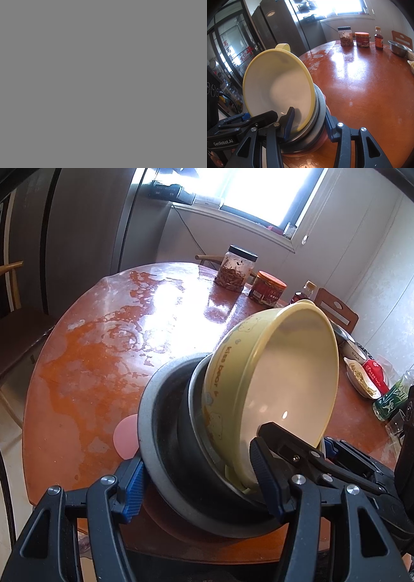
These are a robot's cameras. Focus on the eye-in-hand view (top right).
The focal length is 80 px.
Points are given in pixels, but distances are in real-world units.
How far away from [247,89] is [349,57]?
1.309 feet

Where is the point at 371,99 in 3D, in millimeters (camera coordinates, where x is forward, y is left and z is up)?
(154, -155, -27)

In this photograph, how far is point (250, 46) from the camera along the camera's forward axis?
1065 mm

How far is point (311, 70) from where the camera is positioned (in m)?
0.338

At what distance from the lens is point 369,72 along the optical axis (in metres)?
0.215

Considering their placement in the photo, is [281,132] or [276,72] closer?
[281,132]

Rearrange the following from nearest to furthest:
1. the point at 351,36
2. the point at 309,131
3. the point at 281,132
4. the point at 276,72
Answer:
the point at 281,132
the point at 309,131
the point at 276,72
the point at 351,36

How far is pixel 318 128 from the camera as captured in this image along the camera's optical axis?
90mm

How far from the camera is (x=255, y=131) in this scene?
2.34 inches

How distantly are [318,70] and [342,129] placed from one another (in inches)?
11.00

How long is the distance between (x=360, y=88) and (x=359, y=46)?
37.5 centimetres

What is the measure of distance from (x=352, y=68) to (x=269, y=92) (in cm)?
28.0

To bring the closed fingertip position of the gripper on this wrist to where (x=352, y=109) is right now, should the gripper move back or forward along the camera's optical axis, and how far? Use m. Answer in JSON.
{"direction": "forward", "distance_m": 0.030}

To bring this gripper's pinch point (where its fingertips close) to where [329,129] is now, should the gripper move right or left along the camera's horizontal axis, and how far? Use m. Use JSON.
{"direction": "right", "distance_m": 0.020}

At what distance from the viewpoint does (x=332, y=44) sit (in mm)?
535

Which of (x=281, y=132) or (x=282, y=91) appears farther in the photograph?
(x=282, y=91)

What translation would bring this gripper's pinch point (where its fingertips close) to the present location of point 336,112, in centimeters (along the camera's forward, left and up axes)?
(4.0, -6.1, -1.9)

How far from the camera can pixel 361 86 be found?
193 millimetres

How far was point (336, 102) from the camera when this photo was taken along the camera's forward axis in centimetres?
18.9

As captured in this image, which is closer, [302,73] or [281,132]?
[281,132]

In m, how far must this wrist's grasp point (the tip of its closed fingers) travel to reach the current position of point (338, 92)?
0.114

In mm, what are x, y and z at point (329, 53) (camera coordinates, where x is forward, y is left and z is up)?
(419, -117, 201)

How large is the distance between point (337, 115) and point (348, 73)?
15.8 centimetres

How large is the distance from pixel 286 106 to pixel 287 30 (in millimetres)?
986

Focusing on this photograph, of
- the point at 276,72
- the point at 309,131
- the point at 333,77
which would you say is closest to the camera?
the point at 309,131

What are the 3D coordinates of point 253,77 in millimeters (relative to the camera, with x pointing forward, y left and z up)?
(100, 86, 17)

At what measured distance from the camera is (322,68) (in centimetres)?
32.0
